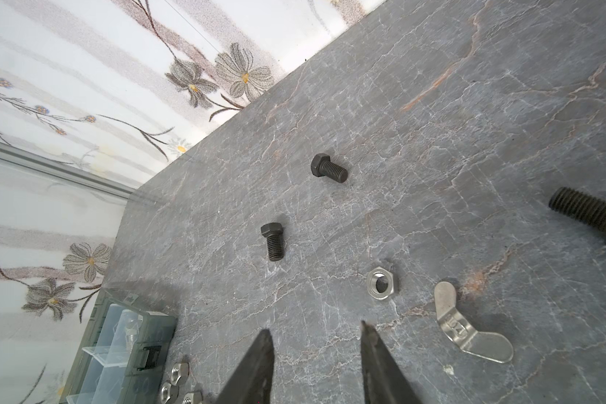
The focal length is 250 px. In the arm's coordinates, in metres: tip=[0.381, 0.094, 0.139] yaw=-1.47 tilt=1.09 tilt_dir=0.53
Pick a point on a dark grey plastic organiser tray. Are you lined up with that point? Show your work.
Dark grey plastic organiser tray: at (113, 383)
Going straight down, the gripper lands at: (419, 338)
Error right in the image ~ -0.437 m
Error up in the image ~ -0.055 m
Image right, in the arm's axes = (cos(yaw), sin(yaw)) = (cos(-1.47), sin(-1.47)) = (0.101, -0.995)
Image up, in the arm's axes = (-sin(yaw), cos(yaw)) = (0.995, 0.101)
Move = error right * image right + error up * image up = -0.437 * (0.101, -0.995) + (-0.055) * (0.995, 0.101) = (-0.099, 0.429) m
Target = tip + move = (0.381, 0.094) + (-0.099, 0.429) = (0.282, 0.523) m
Distance to move = sqrt((-0.099)**2 + 0.429**2) = 0.440 m
Lined up (within 0.02 m)? 0.440 >= 0.02, so no
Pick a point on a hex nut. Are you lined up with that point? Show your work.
Hex nut: at (181, 368)
Going straight down, the gripper lands at: (419, 338)
Error right in the image ~ -0.311 m
Error up in the image ~ -0.034 m
Image right, in the arm's axes = (cos(yaw), sin(yaw)) = (cos(-1.47), sin(-1.47)) = (0.101, -0.995)
Image up, in the arm's axes = (-sin(yaw), cos(yaw)) = (0.995, 0.101)
Move = error right * image right + error up * image up = -0.311 * (0.101, -0.995) + (-0.034) * (0.995, 0.101) = (-0.065, 0.306) m
Target = tip + move = (0.381, 0.094) + (-0.065, 0.306) = (0.316, 0.400) m
Distance to move = sqrt((-0.065)**2 + 0.306**2) = 0.313 m
Lined up (within 0.02 m)? 0.313 >= 0.02, so no
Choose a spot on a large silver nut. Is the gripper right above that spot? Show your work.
Large silver nut: at (380, 278)
Going straight down, the gripper lands at: (419, 338)
Error right in the image ~ -0.023 m
Error up in the image ~ 0.044 m
Image right, in the arm's axes = (cos(yaw), sin(yaw)) = (cos(-1.47), sin(-1.47)) = (0.101, -0.995)
Image up, in the arm's axes = (-sin(yaw), cos(yaw)) = (0.995, 0.101)
Move = error right * image right + error up * image up = -0.023 * (0.101, -0.995) + 0.044 * (0.995, 0.101) = (0.041, 0.027) m
Target = tip + move = (0.381, 0.094) + (0.041, 0.027) = (0.422, 0.121) m
Distance to move = sqrt(0.041**2 + 0.027**2) = 0.049 m
Lined up (within 0.02 m)? 0.049 >= 0.02, so no
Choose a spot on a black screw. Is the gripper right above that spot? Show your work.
Black screw: at (324, 167)
Going straight down, the gripper lands at: (419, 338)
Error right in the image ~ -0.065 m
Error up in the image ~ 0.158 m
Image right, in the arm's axes = (cos(yaw), sin(yaw)) = (cos(-1.47), sin(-1.47)) = (0.101, -0.995)
Image up, in the arm's axes = (-sin(yaw), cos(yaw)) = (0.995, 0.101)
Move = error right * image right + error up * image up = -0.065 * (0.101, -0.995) + 0.158 * (0.995, 0.101) = (0.151, 0.081) m
Target = tip + move = (0.381, 0.094) + (0.151, 0.081) = (0.532, 0.175) m
Distance to move = sqrt(0.151**2 + 0.081**2) = 0.171 m
Lined up (within 0.02 m)? 0.171 >= 0.02, so no
